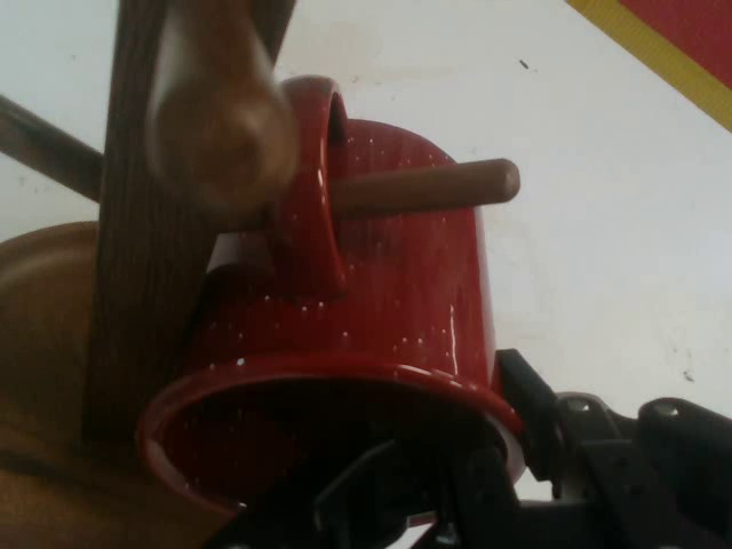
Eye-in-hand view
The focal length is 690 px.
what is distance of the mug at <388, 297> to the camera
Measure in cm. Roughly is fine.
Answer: About 14cm.
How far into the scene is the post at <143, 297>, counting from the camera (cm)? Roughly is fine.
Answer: Maybe 16cm.
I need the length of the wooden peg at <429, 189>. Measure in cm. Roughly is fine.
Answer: Best guess, 4cm.
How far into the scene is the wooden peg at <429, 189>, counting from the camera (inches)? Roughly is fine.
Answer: The camera is 5in from the wooden peg at <429, 189>.
